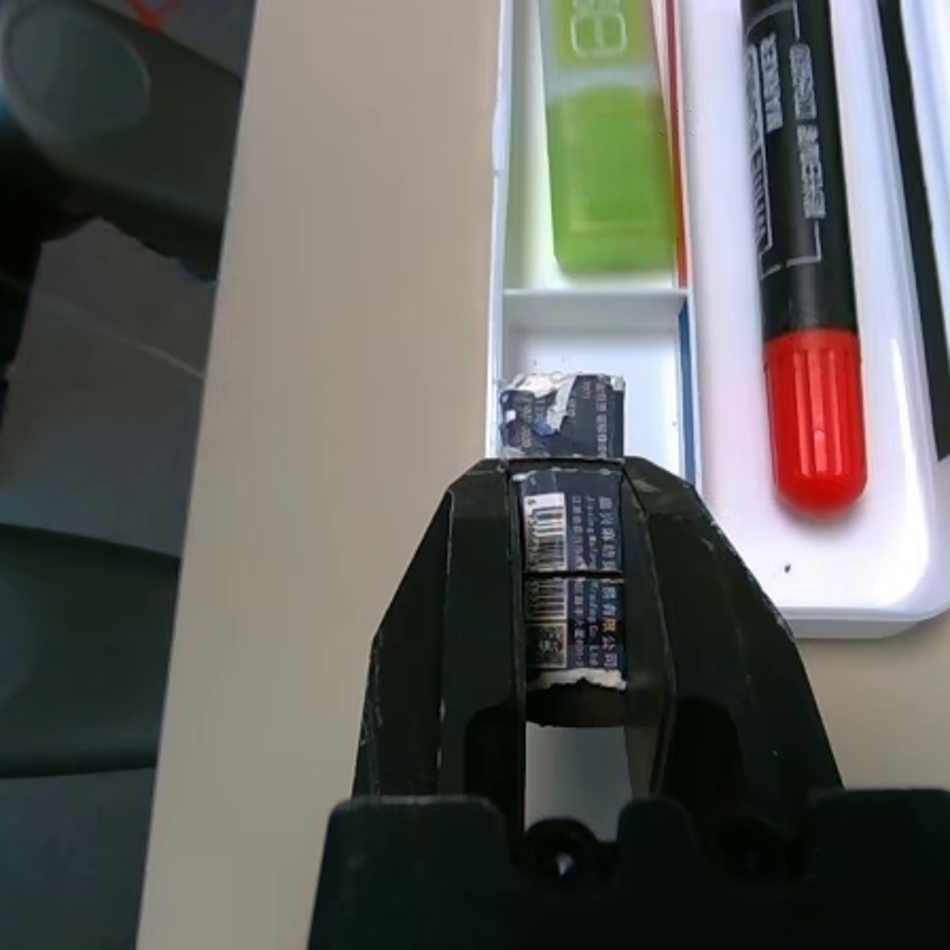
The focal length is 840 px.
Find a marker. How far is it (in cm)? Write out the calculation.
Location: (813, 355)
Edge pixels: (754, 232), (848, 226)
Apparent size = sqrt((848 - 754)^2 + (232 - 226)^2) = 94 px
Physical size ≈ 1.7 cm
Distance = focal length * physical size / apparent size = 840 * 1.7 / 94 = 15.2 cm
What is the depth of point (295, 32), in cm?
19.7
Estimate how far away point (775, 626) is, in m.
0.087
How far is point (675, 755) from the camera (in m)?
0.083
